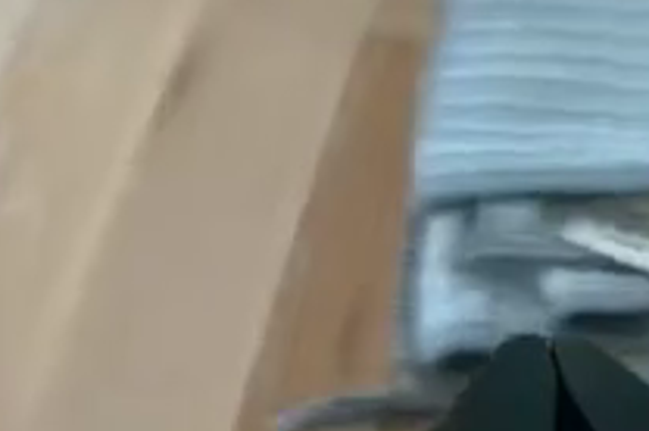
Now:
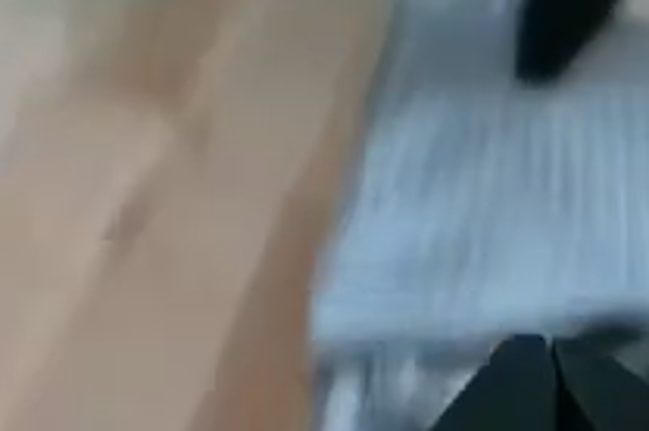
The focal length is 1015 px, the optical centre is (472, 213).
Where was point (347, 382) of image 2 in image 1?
[447, 231]
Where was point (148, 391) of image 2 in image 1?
[224, 262]
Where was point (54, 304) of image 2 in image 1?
[111, 172]
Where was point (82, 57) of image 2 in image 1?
out of view
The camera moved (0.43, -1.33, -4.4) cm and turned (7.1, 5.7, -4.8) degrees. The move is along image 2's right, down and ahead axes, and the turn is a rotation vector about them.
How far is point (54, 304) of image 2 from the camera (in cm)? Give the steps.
In image 1: (111, 172)
Lens distortion: small
Corrected for the turn = (111, 172) rotated by (-7.1, -5.7, 4.8) degrees = (-8, 263)
Parallax in x = -8 - 54 = -62 px
Pixels from centre = -8 - 472 = -480 px
Depth = (focal length * move right - pixels from centre * move ahead) / parallax = (1015 * 0.43 - (-480) * (-4.4)) / (-62) = (436.45 - 2112) / (-62) = -1675.55 / (-62) = 27.0 cm
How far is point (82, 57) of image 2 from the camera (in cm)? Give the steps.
In image 1: out of view, so can't triangulate
Depth: about 32.8 cm
